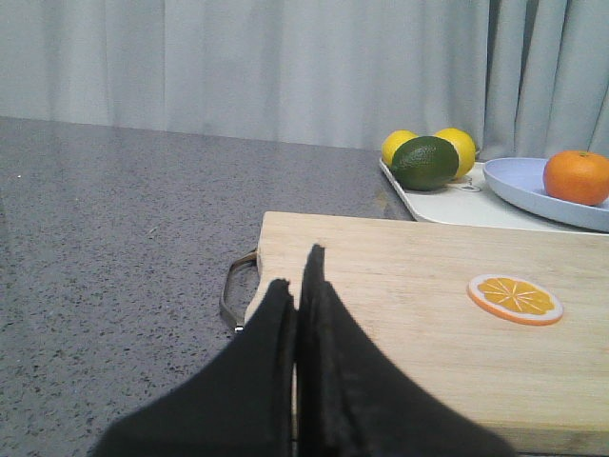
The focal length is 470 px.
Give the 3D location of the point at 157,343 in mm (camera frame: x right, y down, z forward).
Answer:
(-81, 75, 258)

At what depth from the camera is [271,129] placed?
77.5cm

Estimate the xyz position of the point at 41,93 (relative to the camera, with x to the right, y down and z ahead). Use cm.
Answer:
(-40.9, -17.6, 73.1)

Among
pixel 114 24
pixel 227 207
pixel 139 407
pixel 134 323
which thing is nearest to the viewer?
pixel 139 407

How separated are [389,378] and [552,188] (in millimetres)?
551

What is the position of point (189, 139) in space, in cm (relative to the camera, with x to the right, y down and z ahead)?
(-18.3, -10.8, 74.2)

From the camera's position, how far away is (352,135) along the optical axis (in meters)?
0.784

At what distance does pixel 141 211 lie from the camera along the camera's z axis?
43.9 cm

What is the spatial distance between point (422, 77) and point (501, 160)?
203 millimetres

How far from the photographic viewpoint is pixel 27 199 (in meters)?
0.449

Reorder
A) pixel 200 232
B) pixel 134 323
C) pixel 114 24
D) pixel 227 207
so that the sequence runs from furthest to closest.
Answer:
pixel 114 24 → pixel 227 207 → pixel 200 232 → pixel 134 323

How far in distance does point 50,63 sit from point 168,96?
178 mm

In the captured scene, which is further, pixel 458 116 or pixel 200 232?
pixel 458 116

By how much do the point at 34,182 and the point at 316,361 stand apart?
1.653ft

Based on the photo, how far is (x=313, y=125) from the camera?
0.776 meters

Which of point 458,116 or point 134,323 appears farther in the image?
point 458,116

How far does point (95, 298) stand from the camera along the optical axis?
0.971 feet

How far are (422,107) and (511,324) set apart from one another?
1.799ft

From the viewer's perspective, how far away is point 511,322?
0.284 m

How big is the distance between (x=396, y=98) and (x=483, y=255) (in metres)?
0.448

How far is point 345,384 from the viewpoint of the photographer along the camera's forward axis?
73 millimetres

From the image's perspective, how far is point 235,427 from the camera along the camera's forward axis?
0.193ft

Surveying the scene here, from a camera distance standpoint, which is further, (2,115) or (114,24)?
(2,115)
